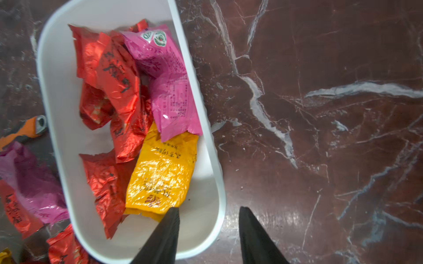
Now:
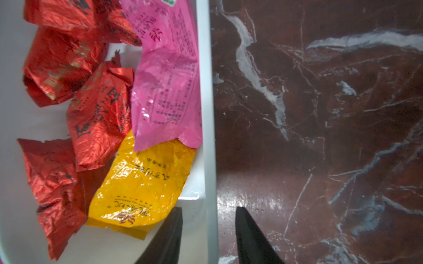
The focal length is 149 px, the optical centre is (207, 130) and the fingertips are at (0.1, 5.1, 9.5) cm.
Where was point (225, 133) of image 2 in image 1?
[245, 163]
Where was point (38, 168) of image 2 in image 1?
[92, 170]
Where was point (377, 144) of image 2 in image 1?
[371, 168]
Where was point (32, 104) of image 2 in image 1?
[86, 130]
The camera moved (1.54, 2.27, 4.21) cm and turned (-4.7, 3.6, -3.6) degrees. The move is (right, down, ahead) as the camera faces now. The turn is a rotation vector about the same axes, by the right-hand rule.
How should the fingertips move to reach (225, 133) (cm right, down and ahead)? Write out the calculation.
Same point in image 1: (245, 163)
Lens distortion: small, but non-square pixels can throw off triangulation
Depth by eye ~ 14.0 cm
Right of the camera = (x - centre x) * depth / focal length = (225 - 207) * 14.0 / 149 = 1.7 cm
Down from the camera = (y - centre y) * depth / focal length = (133 - 130) * 14.0 / 149 = 0.3 cm
From the fingertips = (right, down, depth) - fingertips = (1.7, 0.3, 14.0) - (0.1, 5.1, 9.5) = (1.6, -4.8, 4.5) cm
Between the fingers? no
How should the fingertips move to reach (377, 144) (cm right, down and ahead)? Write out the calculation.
Same point in image 1: (371, 168)
Lens distortion: small
With the camera's turn undone = (371, 168) rotated by (4.7, -3.6, 3.6) degrees = (347, 162)
Disparity in x = 347 - 377 = -30 px
Pixels from centre = 347 - 207 = 140 px
Depth = (focal length * move right - pixels from centre * move ahead) / disparity = (149 * 1.54 - 140 * 4.21) / (-30) = (229.46 - 589.4) / (-30) = -359.94 / (-30) = 12.0 cm
Right of the camera = (x - centre x) * depth / focal length = (377 - 207) * 12.0 / 149 = 13.7 cm
Down from the camera = (y - centre y) * depth / focal length = (144 - 130) * 12.0 / 149 = 1.1 cm
From the fingertips = (right, down, depth) - fingertips = (13.7, 1.1, 12.0) - (0.1, 5.1, 9.5) = (13.6, -4.0, 2.5) cm
Between the fingers? no
